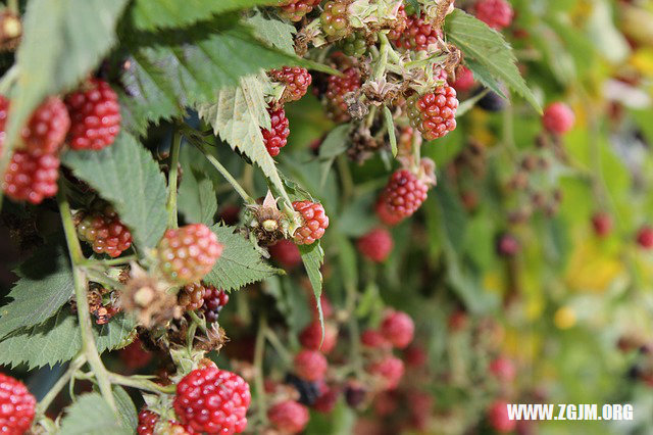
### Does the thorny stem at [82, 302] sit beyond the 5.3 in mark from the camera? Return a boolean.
true

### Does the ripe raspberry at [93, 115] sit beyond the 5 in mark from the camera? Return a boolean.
true

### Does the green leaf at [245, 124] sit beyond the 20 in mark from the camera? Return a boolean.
false

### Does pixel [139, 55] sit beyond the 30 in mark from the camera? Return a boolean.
false

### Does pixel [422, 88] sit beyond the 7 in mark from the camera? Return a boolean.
true

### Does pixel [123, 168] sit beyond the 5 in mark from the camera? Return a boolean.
true

